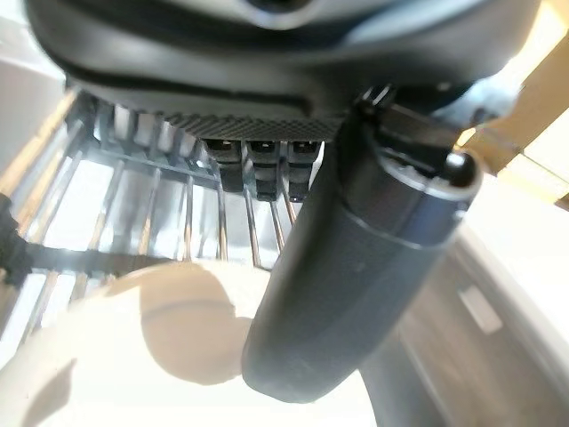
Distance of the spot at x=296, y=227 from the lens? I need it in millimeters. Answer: 70 millimeters
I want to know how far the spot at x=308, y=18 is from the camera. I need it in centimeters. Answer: 4.1 centimeters
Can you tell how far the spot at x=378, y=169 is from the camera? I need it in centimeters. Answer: 5.1 centimeters
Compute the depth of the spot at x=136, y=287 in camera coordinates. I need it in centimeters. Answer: 14.7 centimeters
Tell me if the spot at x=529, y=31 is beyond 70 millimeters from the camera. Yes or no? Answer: no
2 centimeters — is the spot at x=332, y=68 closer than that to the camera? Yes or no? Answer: no
